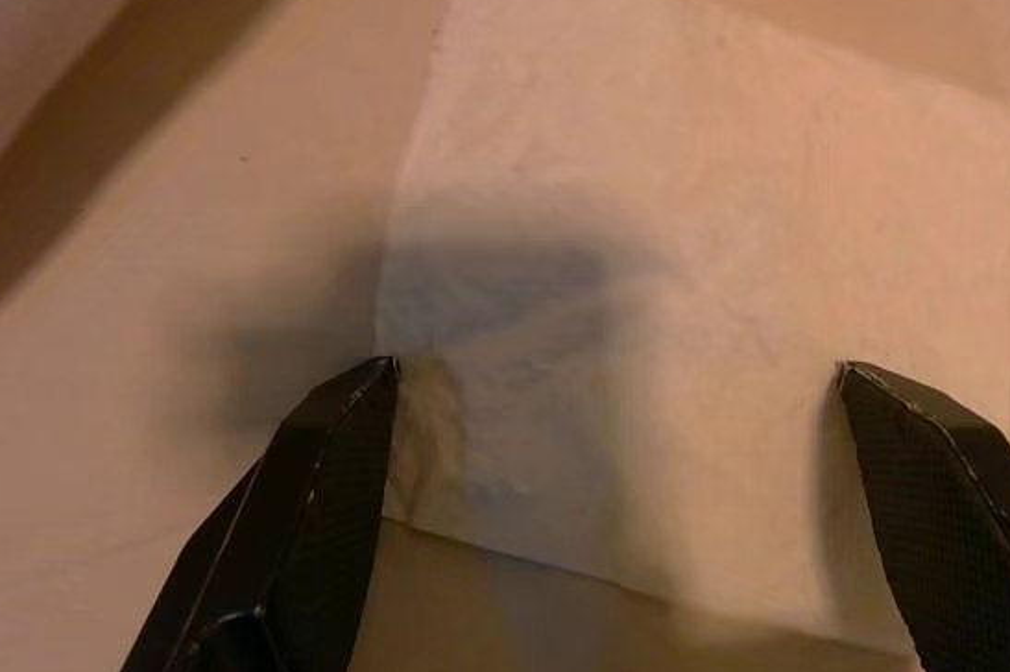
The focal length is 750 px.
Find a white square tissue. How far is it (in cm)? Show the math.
Pixel: (669, 204)
Edges: (393, 209), (1009, 406)
Size in pixels = √((1009 − 393)² + (406 − 209)²) = 647 px
Physical size ≈ 9.7 cm
Distance = focal length × physical size ÷ size in pixels = 750 × 9.7 ÷ 647 = 11.2 cm
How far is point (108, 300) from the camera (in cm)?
9.9
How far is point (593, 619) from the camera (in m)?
0.10
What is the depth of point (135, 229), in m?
0.10
